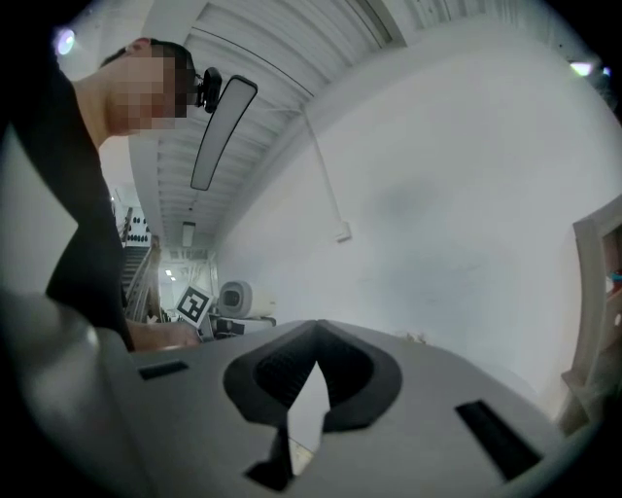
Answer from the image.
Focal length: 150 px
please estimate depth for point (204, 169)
108.4 cm
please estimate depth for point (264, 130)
123.9 cm
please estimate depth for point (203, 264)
422.6 cm
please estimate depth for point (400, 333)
54.3 cm
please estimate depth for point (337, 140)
80.9 cm
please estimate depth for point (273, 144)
135.7 cm
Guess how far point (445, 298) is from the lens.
43.8 cm
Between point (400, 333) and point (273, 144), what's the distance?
187.7 cm
